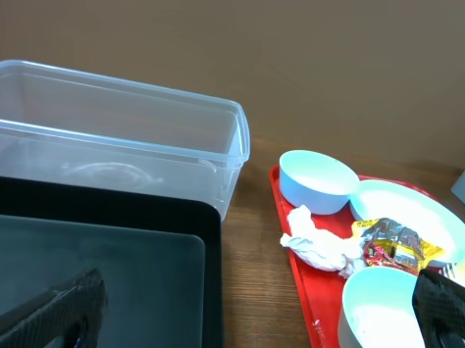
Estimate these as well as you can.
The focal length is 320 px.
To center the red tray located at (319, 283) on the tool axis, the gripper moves 6.0 cm to the right and 17.9 cm down.
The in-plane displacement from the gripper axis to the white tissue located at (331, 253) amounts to 7.1 cm to the right and 14.8 cm down.
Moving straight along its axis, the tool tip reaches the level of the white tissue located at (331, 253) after 18.9 cm.
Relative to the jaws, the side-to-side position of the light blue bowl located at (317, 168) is 8.2 cm to the right.
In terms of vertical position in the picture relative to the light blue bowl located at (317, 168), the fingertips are further down.
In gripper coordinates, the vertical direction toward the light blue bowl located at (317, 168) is down.
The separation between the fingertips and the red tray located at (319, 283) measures 26.0 cm.
